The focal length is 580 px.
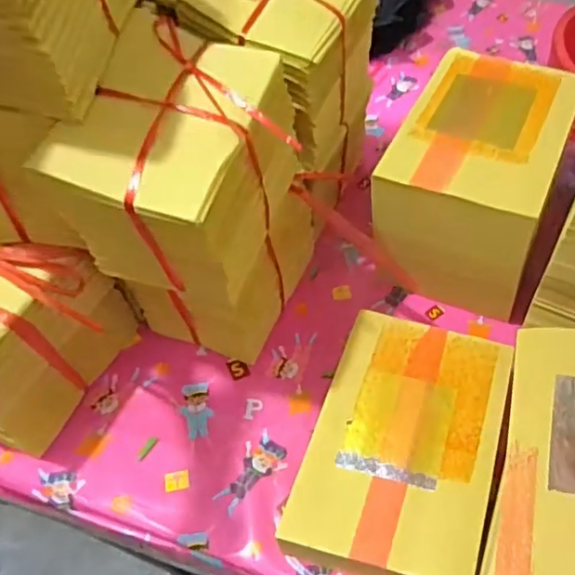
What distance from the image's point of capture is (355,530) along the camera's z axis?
454 millimetres

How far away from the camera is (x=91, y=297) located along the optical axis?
566 mm

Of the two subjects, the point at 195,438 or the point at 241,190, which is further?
the point at 195,438

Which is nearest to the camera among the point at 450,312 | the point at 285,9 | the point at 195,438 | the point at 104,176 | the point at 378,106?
the point at 104,176

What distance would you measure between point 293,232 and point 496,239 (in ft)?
0.688

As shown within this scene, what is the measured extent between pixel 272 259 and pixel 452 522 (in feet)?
0.967

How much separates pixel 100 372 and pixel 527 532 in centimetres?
43.8

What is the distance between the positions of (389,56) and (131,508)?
0.720 meters

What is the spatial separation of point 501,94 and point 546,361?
0.302 meters

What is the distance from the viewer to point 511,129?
1.865 feet

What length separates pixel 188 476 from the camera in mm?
556

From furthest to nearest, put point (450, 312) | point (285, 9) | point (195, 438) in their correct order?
point (450, 312)
point (195, 438)
point (285, 9)

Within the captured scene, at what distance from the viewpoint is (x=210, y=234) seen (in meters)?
0.429

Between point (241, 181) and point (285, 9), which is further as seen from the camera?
point (285, 9)

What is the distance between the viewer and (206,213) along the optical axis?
1.351ft

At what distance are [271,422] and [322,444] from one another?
0.086m

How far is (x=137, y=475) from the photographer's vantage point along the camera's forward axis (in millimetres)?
563

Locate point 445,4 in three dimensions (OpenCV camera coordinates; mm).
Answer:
(266, -462, 976)

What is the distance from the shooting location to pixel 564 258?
50.2 cm

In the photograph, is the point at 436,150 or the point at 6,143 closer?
the point at 6,143

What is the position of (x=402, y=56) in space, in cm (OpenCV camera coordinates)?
(18.2, -35.0, 91.3)

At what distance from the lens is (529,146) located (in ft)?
1.790

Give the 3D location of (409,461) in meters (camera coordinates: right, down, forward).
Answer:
(0.105, 0.151, 0.483)
